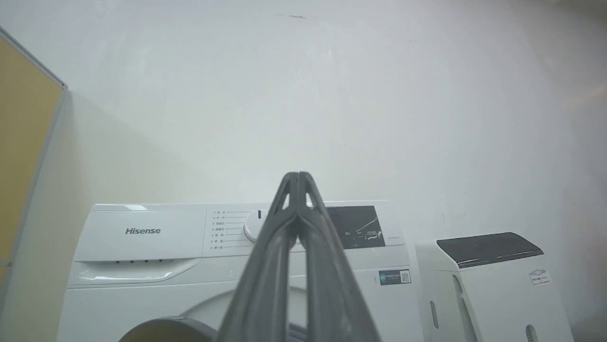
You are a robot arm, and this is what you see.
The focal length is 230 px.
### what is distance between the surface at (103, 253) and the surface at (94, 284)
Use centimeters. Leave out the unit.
4.8

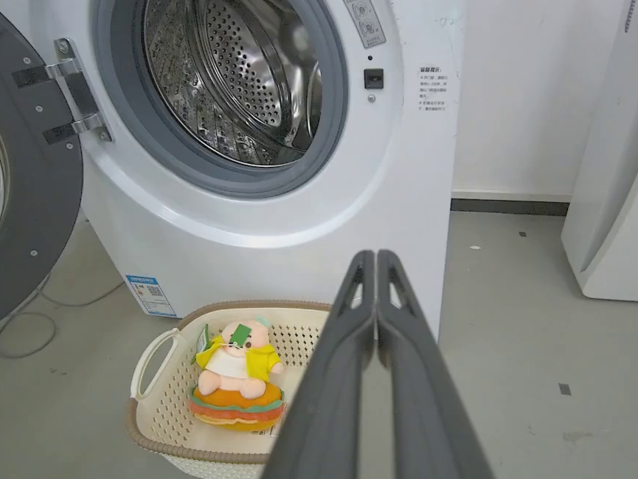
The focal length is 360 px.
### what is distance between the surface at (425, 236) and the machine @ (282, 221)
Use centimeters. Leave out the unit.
22.1

